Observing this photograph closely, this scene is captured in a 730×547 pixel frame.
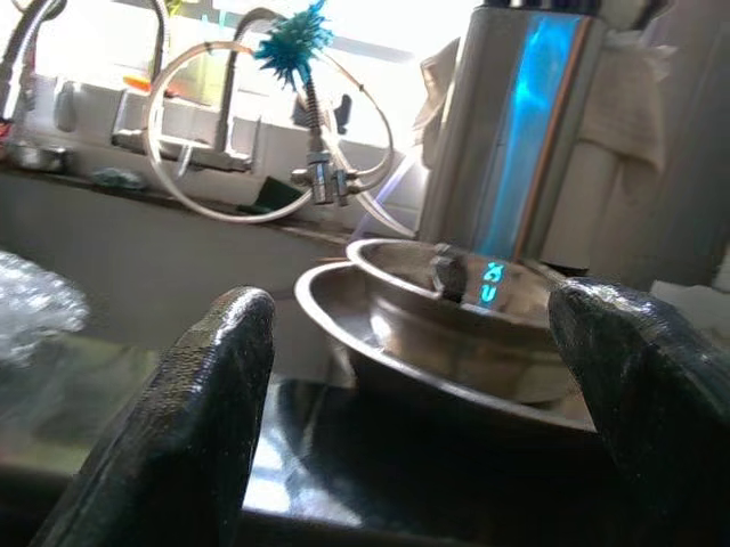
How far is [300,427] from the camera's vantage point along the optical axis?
6.53 inches

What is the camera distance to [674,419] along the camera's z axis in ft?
0.208

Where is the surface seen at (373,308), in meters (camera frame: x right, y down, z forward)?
(0.004, 0.021, 0.216)

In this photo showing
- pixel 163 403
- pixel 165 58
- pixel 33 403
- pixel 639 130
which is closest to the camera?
pixel 163 403

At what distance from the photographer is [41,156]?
24.15 inches

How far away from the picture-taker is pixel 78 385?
0.161 metres

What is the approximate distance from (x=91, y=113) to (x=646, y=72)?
718 millimetres

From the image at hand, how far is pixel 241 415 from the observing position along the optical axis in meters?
0.074

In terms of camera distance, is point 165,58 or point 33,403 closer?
point 33,403

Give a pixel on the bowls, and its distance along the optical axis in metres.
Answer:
(456, 329), 0.181 metres

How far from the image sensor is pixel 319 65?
1.561 ft

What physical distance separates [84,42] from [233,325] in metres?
0.773

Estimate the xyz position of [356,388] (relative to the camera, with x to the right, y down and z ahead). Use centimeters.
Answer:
(-0.4, 5.4, 19.5)

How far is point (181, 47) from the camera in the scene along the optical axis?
24.81 inches

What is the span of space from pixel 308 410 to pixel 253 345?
0.103 metres

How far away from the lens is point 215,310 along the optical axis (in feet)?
0.276

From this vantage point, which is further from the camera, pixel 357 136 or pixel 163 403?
pixel 357 136

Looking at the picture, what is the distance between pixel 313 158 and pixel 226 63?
24.6cm
